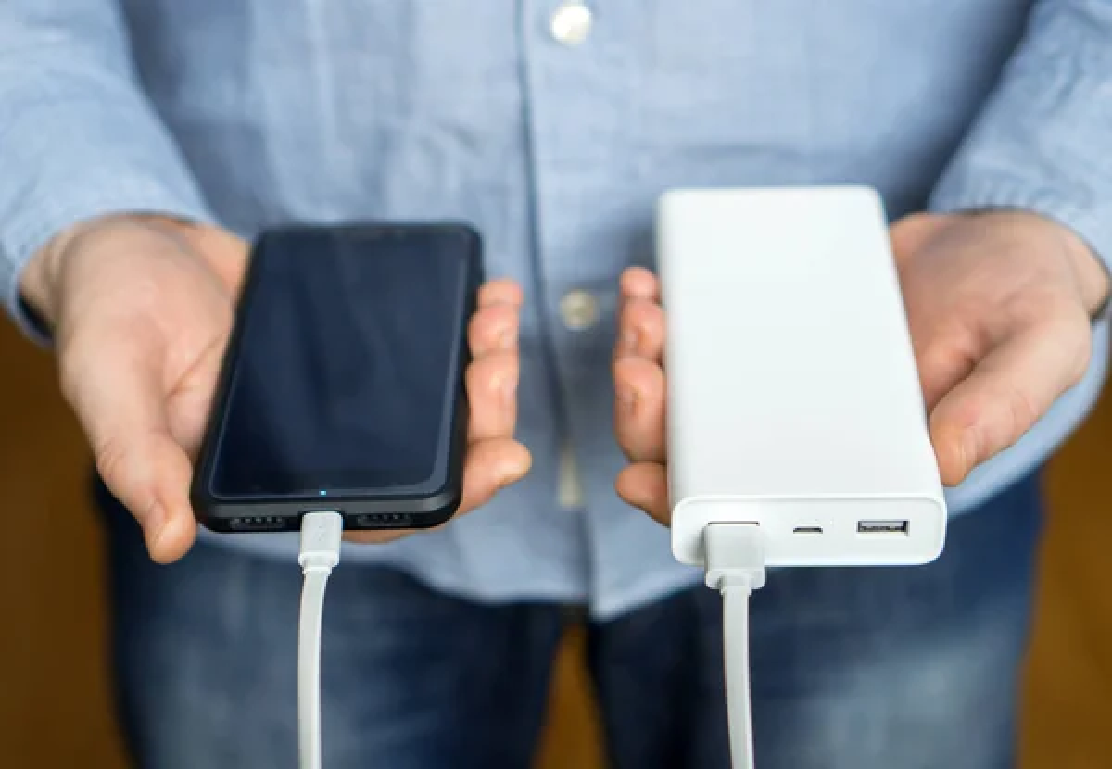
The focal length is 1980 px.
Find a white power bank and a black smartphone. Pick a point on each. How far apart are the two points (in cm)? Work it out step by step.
White power bank: at (794, 377), depth ≈ 54.2 cm
Black smartphone: at (343, 380), depth ≈ 58.0 cm
Difference in the image plane ≈ 12.8 cm
Depth difference = 58.0 - 54.2 = 3.8 cm
Distance = √(difference in the image plane² + depth difference²) = √(12.8² + 3.8²) = 13.4 cm
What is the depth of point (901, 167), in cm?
62.0
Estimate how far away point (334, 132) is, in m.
0.605
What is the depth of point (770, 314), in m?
0.567
